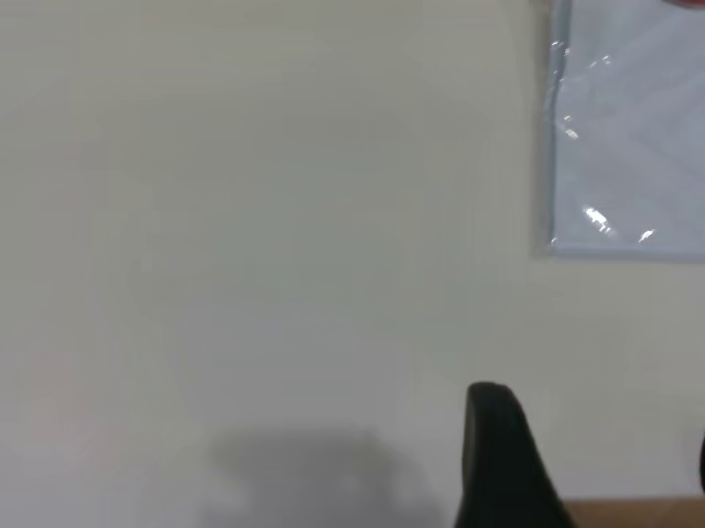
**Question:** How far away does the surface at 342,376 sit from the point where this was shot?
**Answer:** 19.6in.

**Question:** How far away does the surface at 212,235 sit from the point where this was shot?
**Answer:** 20.3in.

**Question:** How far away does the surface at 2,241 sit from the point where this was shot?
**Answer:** 20.1in.

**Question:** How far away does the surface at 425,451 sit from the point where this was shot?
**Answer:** 19.2in.

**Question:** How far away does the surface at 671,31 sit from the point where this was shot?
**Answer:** 22.0in.

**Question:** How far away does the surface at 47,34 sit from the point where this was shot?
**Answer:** 21.6in.

